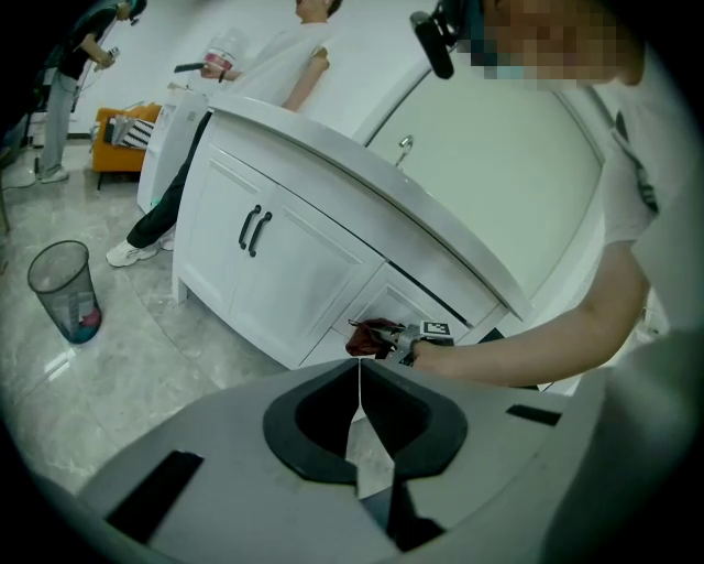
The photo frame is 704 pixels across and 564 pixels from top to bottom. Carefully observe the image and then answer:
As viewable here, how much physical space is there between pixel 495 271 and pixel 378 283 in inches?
9.61

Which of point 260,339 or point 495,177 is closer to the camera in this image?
point 260,339

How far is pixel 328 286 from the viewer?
0.382 meters

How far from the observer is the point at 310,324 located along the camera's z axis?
0.426m

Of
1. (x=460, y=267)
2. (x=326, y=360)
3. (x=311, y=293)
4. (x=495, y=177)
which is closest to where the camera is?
(x=460, y=267)

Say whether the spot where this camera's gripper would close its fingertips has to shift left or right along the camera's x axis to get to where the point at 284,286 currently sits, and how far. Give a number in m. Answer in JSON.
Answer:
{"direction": "left", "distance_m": 0.185}

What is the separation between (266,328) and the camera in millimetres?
458

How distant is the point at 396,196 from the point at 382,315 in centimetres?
26.1

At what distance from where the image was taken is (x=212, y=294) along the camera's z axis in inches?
17.91

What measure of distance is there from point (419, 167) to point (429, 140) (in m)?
0.180

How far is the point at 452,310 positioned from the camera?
363mm

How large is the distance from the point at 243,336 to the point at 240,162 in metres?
0.526

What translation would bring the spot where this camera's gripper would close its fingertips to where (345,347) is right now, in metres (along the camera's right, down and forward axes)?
(-0.030, 0.113, 0.285)

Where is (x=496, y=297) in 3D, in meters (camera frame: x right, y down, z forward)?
(0.342, 0.042, 0.330)

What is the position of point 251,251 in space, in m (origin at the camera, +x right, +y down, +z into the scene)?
(-0.252, -0.070, 0.364)

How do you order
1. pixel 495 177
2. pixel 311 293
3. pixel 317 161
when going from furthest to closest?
pixel 495 177 > pixel 311 293 > pixel 317 161

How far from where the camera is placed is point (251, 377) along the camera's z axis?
1.714 feet

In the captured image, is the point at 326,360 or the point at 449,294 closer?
the point at 449,294

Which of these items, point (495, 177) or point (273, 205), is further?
point (495, 177)

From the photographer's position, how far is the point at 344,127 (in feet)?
2.032

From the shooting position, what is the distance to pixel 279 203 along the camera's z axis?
327 millimetres

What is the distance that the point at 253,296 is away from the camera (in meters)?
0.424

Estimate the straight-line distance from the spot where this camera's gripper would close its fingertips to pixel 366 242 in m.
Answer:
0.260

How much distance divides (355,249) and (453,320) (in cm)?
29.1

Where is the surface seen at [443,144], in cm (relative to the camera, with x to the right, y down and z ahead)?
(49.0, -74.9, 70.2)

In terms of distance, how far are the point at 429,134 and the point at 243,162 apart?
94.2cm

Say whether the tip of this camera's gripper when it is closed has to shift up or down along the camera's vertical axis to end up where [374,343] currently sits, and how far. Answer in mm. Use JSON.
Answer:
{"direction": "down", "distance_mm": 95}
